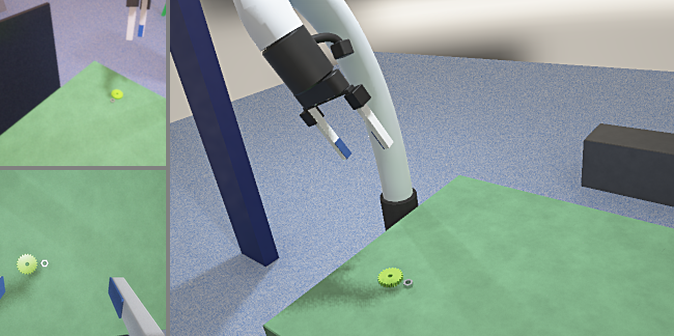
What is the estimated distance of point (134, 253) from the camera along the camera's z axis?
521mm

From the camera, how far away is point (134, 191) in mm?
513

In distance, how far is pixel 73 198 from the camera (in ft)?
1.419

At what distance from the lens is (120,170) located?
491 mm

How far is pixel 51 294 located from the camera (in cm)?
41.3

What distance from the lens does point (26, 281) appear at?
0.386 metres

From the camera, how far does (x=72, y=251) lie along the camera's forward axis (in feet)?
1.428

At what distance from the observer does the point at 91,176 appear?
452 mm
